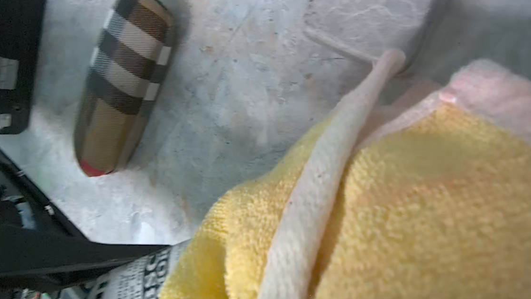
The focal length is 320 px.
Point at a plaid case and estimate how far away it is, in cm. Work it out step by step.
Position in the image: (128, 69)
Endpoints: (87, 74), (155, 98)
Apparent span = √((155 - 87)² + (98 - 74)²) = 72 px
True span ≈ 5.9 cm
Distance = focal length · true span / apparent span = 320 · 5.9 / 72 = 26.2 cm
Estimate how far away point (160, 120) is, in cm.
29.1
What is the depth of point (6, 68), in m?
0.372
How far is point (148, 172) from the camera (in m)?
0.298
